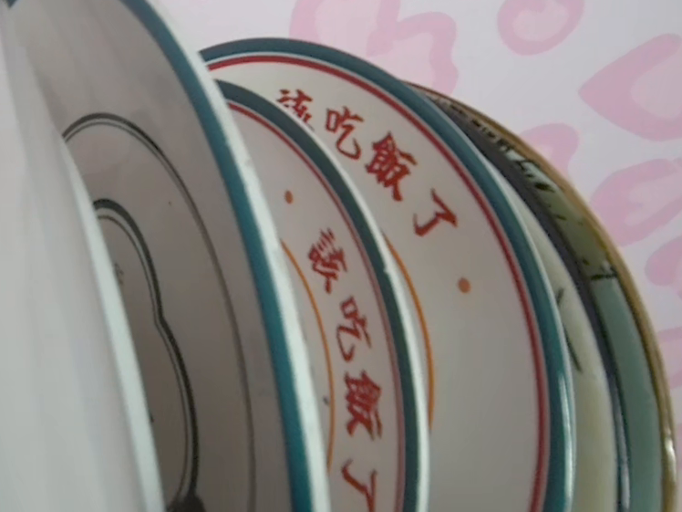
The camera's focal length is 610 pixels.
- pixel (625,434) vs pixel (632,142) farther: pixel (632,142)
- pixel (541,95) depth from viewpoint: 39.6 centimeters
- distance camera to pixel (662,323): 51.1 centimeters
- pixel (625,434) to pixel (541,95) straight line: 26.0 centimeters
